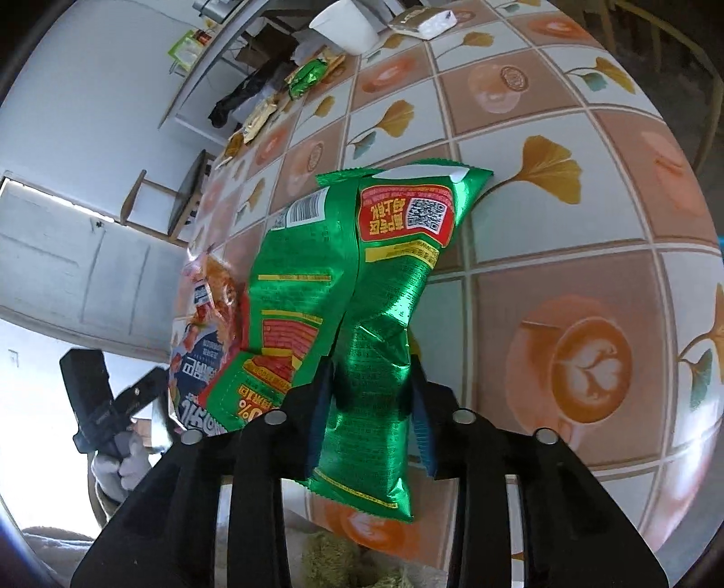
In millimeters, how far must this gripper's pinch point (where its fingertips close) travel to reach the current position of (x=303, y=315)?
58

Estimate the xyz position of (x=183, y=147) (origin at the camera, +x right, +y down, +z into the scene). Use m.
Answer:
(-1.285, -1.028, 1.410)

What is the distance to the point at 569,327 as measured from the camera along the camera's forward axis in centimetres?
10.6

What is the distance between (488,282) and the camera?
0.446 feet

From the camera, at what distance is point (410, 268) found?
125 mm

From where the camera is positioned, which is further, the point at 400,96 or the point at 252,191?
the point at 252,191

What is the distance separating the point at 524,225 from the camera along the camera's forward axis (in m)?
0.129

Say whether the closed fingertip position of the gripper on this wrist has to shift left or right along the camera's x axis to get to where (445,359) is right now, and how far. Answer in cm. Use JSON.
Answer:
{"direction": "right", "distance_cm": 3.9}

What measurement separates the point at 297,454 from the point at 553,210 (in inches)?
6.19

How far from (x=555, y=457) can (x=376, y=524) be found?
0.453ft

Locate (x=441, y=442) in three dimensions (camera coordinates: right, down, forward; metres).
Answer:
(0.021, 0.043, 0.072)

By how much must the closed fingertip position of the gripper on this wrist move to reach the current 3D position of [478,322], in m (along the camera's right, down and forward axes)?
(0.055, -0.023, 0.006)

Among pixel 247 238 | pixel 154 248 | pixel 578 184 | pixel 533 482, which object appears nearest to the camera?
pixel 533 482

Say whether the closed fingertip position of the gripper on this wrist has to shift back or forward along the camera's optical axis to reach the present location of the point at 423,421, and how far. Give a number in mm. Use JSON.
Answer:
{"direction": "back", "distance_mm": 43}

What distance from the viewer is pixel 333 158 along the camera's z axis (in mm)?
240

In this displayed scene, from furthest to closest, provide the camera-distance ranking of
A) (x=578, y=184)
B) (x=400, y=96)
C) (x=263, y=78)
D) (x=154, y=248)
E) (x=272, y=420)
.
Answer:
(x=154, y=248) > (x=263, y=78) > (x=400, y=96) > (x=578, y=184) > (x=272, y=420)

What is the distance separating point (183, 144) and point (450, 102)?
203.2cm

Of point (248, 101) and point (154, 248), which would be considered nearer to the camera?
point (248, 101)

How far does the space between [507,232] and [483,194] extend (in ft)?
0.097

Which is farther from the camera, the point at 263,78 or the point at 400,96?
the point at 263,78

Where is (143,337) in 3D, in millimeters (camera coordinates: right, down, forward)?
(-1795, 327, 1669)

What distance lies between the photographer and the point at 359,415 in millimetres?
113

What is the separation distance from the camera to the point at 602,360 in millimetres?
92

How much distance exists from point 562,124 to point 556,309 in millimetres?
119

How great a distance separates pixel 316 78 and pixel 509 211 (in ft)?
1.165

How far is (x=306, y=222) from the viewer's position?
0.170 metres

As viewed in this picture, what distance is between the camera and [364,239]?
14.5 cm
